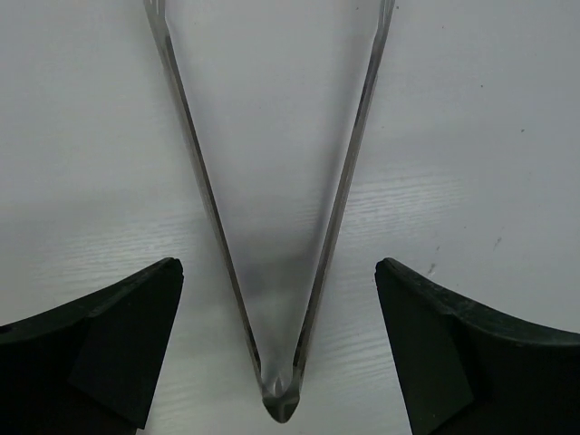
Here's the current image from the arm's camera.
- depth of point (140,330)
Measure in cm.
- About 11.0 centimetres from the camera.
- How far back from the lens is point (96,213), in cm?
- It's 18.8 centimetres away.
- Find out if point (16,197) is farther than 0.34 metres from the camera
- No.
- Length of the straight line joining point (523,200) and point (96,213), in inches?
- Roughly 9.6 inches in a straight line.
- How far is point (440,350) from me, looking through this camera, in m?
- Point (440,350) sits about 0.086 metres away.
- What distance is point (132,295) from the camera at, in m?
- That's 0.105 metres.
